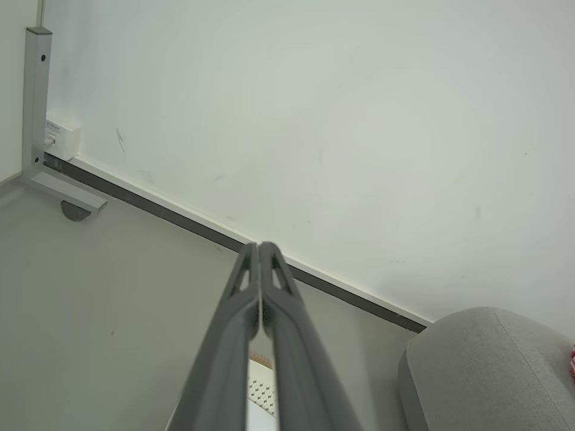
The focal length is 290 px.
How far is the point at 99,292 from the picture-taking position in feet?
1.808

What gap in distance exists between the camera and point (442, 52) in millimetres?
612

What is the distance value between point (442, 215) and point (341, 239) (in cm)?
25.8

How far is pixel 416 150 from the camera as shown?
71.1 cm

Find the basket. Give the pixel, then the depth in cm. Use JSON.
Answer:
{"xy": [260, 389], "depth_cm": 47.5}

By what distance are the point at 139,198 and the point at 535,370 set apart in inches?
36.61

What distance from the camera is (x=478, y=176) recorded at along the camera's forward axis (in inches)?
29.01

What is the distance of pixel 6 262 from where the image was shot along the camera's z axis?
0.492 meters

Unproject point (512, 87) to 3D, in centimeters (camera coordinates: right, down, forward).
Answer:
(45.7, -26.0, 63.9)

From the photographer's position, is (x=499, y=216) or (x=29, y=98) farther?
(x=499, y=216)

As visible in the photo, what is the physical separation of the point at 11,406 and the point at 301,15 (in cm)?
82.5

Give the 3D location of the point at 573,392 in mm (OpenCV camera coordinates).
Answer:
(463, 286, 479)

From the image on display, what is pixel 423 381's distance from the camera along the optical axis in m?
0.639

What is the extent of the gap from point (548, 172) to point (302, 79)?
0.607 metres

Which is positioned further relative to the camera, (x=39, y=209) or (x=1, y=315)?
(x=39, y=209)

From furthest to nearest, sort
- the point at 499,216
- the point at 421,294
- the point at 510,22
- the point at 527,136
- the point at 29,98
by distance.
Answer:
the point at 421,294 → the point at 499,216 → the point at 527,136 → the point at 510,22 → the point at 29,98

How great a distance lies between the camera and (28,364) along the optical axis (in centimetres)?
39.7

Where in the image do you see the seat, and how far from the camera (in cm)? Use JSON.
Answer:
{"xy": [492, 366], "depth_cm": 54.5}

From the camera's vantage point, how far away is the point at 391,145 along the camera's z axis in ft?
2.315
